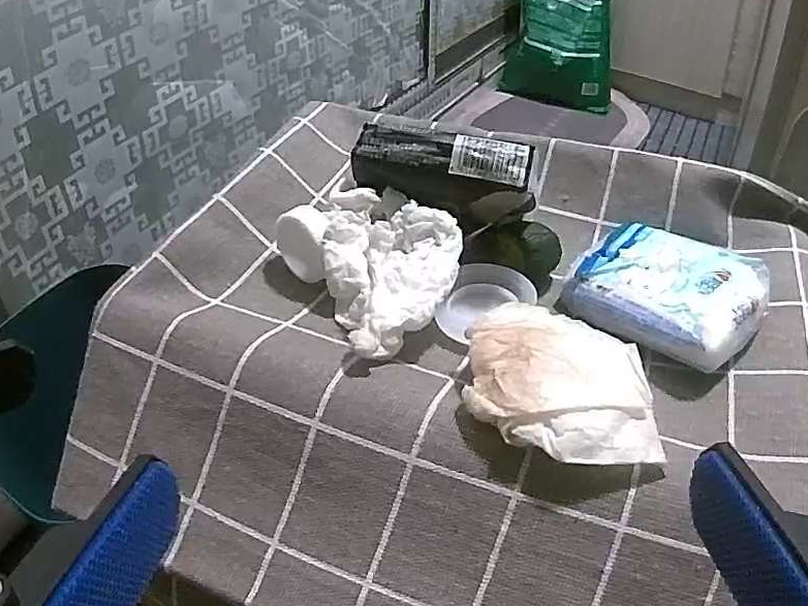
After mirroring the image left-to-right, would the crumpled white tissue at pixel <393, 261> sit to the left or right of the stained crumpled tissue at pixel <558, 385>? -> right
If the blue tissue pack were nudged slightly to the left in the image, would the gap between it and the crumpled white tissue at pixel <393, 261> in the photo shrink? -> yes
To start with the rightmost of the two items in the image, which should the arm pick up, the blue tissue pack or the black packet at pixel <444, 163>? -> the blue tissue pack
